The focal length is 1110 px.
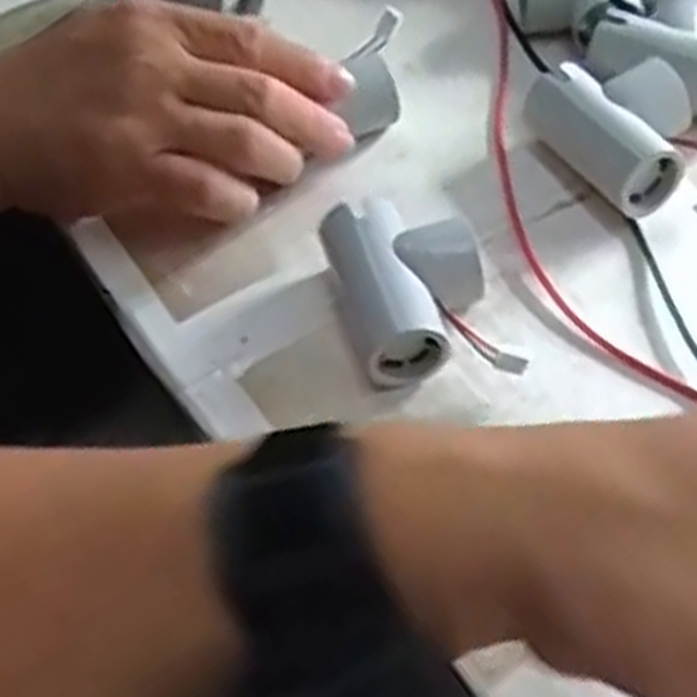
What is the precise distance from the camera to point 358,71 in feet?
1.731

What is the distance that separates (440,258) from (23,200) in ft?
0.624

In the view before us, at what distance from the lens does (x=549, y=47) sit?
1.851ft

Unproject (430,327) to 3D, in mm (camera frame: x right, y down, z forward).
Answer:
(31, -8, 420)

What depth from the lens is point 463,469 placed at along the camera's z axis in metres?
0.240

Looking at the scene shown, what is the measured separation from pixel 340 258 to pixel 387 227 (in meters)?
0.024

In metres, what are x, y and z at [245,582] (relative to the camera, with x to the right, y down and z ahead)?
(-0.023, 0.051, 0.244)

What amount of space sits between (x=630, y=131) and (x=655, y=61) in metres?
0.034

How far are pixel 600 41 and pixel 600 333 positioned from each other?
0.509ft

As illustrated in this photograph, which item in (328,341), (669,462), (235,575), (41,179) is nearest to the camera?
(669,462)

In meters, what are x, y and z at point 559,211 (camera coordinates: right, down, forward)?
(0.093, -0.060, 0.491)

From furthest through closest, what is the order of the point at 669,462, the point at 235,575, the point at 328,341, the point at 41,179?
the point at 41,179
the point at 328,341
the point at 235,575
the point at 669,462

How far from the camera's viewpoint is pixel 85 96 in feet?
1.573

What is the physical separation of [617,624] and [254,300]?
0.904 ft

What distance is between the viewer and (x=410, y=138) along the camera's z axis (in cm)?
52.3

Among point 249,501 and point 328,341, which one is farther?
point 328,341

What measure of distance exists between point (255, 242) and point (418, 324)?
0.353 feet

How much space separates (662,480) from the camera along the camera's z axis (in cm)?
21.6

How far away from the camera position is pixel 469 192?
508 mm

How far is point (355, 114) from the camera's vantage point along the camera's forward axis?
0.516 meters

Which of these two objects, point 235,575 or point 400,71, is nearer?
point 235,575

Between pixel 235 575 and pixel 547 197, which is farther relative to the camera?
pixel 547 197

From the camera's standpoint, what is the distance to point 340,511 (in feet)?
0.803
